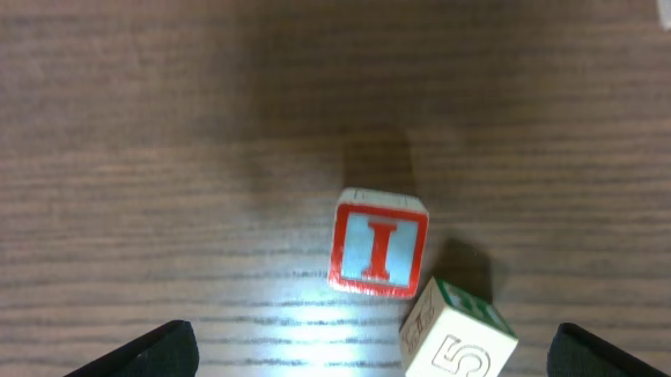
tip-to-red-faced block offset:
right by 0.5 centimeters, up by 1.2 centimeters and forward by 3.5 centimeters
